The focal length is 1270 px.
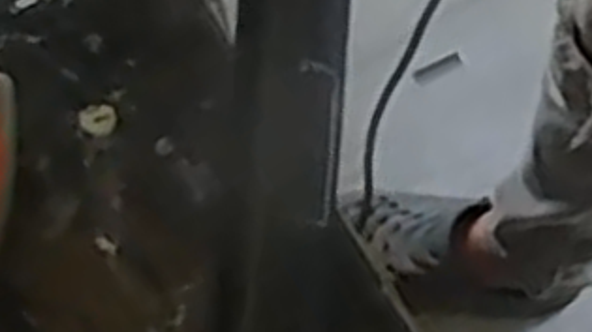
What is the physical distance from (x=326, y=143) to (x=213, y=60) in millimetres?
48

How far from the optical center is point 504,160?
1329mm

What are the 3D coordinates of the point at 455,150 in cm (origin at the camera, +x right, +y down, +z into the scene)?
(16.1, -1.5, 132.5)

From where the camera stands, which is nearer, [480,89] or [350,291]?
[350,291]

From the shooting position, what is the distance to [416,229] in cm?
115.1

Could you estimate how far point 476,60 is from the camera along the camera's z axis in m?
1.333

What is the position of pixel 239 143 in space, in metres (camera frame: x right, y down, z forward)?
(-0.019, -0.008, 0.430)

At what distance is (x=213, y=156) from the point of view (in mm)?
429

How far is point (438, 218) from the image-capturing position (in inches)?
45.35

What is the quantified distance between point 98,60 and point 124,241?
6.5 centimetres

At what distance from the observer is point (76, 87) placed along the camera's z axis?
0.434 meters

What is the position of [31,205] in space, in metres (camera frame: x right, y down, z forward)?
(-0.089, 0.013, 0.423)

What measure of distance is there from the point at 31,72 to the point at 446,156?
0.923m

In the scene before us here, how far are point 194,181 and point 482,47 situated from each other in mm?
945

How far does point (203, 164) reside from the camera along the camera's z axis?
1.406 ft

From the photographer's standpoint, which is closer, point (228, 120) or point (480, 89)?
point (228, 120)

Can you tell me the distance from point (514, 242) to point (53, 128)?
0.715m

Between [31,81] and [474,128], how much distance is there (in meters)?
0.938

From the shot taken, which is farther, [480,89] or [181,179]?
[480,89]

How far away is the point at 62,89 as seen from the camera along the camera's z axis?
1.424ft

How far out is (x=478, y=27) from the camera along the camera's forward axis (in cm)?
133.6
